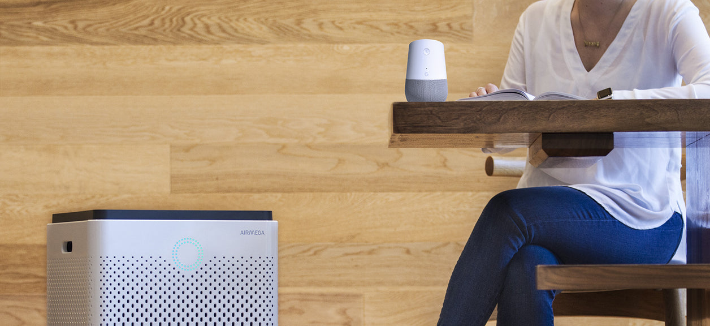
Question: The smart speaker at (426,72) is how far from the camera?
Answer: 2.36 meters.

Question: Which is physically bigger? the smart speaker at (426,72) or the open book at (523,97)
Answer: The open book.

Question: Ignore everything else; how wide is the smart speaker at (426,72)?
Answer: 0.09 meters.

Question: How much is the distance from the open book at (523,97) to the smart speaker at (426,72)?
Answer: 0.25 meters.

